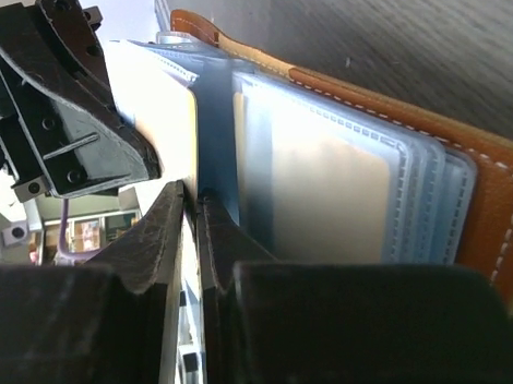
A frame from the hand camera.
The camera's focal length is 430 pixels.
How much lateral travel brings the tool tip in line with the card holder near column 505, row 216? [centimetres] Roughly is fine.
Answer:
Probably 6 centimetres to the right.
